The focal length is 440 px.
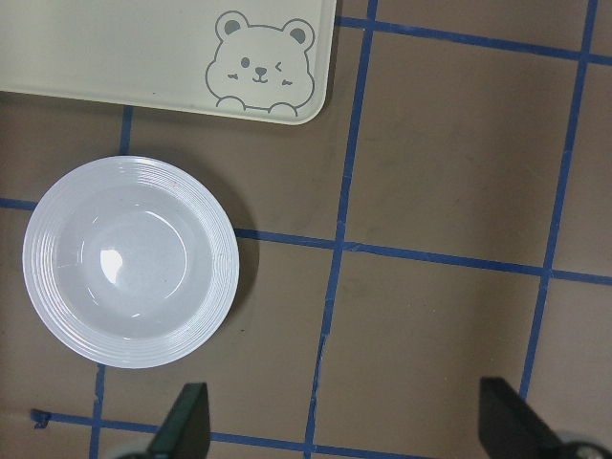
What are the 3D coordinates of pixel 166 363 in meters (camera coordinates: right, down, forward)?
(-0.160, 0.152, 0.504)

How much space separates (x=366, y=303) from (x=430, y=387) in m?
0.125

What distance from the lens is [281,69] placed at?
47.4 centimetres

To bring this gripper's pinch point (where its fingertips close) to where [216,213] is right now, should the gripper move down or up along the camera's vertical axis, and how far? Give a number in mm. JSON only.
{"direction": "up", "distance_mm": 74}

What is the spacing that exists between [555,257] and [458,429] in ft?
0.746

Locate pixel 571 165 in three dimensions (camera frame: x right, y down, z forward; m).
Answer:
(0.291, -0.071, 0.491)

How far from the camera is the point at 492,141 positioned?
0.487 metres

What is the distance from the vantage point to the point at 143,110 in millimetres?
477

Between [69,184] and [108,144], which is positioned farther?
[108,144]

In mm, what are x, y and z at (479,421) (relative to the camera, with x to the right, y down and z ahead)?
(57, 63, 147)

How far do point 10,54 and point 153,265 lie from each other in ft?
0.878

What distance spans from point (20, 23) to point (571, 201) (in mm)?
624

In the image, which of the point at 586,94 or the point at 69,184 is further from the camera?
the point at 586,94

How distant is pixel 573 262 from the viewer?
1.644ft

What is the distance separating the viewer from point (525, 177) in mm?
491

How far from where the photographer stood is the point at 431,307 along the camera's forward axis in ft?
1.651

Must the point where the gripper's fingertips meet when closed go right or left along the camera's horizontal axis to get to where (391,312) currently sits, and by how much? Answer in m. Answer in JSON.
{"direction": "right", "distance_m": 0.083}

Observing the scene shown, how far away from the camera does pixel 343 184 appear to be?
0.488m

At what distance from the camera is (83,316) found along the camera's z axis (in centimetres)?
47.3

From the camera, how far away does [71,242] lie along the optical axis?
46.9 cm

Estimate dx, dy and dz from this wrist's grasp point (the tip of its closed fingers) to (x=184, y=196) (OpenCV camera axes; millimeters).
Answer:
(-139, -92, 298)

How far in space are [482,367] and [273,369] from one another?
23.9 centimetres

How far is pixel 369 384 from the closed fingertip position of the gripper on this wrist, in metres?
0.375

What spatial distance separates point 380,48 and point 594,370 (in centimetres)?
44.1
